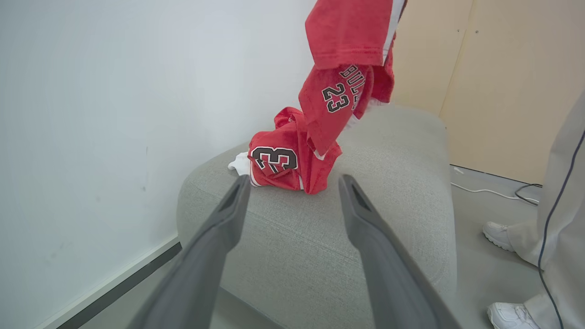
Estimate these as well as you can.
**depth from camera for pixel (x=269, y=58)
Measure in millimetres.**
779 millimetres.

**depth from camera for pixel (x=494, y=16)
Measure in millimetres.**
1034 millimetres.

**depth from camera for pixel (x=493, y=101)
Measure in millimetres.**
1188 millimetres.

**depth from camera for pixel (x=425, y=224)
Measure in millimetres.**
369 millimetres.

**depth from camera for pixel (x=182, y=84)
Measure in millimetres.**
537 millimetres.

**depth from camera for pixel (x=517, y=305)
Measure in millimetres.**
542 millimetres.

